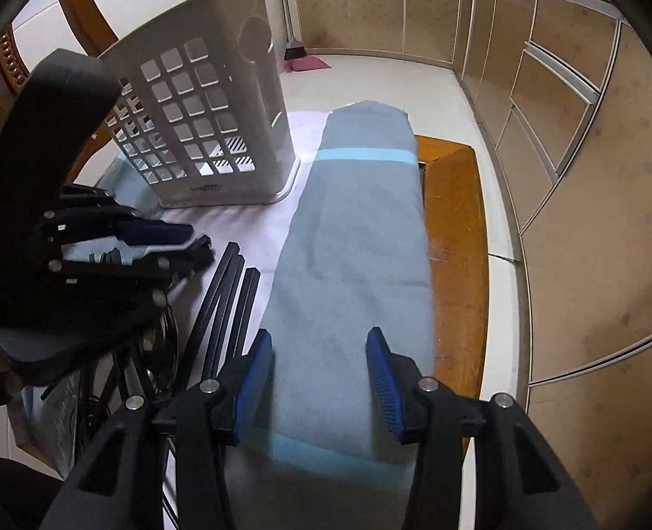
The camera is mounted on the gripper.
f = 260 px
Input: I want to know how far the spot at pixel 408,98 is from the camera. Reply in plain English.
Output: The spot at pixel 408,98 appears at a camera distance of 1120 millimeters.
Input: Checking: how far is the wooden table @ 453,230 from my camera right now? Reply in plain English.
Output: The wooden table @ 453,230 has a depth from the camera of 171 millimeters.
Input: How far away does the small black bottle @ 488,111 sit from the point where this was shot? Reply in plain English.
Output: I don't see any small black bottle in this image.
